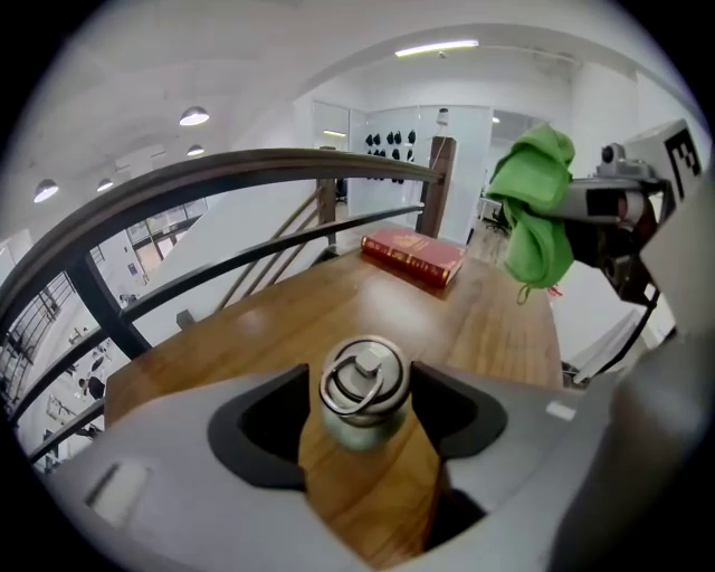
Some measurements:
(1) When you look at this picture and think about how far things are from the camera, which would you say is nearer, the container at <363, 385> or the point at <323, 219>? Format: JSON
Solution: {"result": "container at <363, 385>"}
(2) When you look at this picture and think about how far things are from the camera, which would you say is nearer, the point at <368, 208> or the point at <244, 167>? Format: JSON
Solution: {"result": "point at <244, 167>"}
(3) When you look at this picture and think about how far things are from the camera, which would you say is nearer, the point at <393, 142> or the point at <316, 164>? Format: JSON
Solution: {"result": "point at <316, 164>"}
